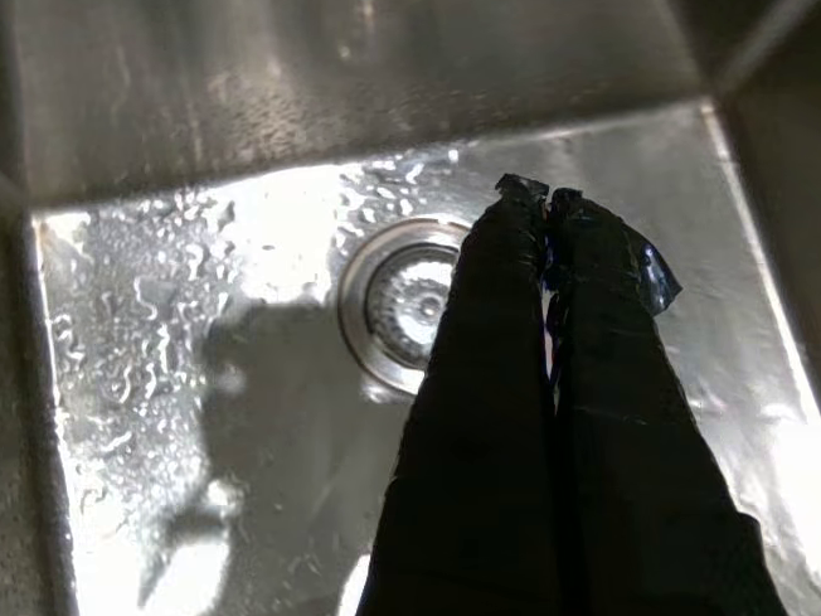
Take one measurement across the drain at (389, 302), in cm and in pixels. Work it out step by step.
Physical size ~ 10.2 cm
Edge pixels: (369, 372), (415, 219)
Apparent size = sqrt((415 - 369)**2 + (372 - 219)**2) = 160 px
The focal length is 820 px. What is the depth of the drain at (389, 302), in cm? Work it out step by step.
Distance from the camera = focal length * physical size / apparent size = 820 * 10.2 / 160 = 52.3 cm
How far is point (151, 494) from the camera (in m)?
0.457
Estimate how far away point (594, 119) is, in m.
0.561
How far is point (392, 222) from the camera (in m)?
0.524
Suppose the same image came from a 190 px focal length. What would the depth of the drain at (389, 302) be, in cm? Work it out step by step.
Distance from the camera = focal length * physical size / apparent size = 190 * 10.2 / 160 = 12.1 cm
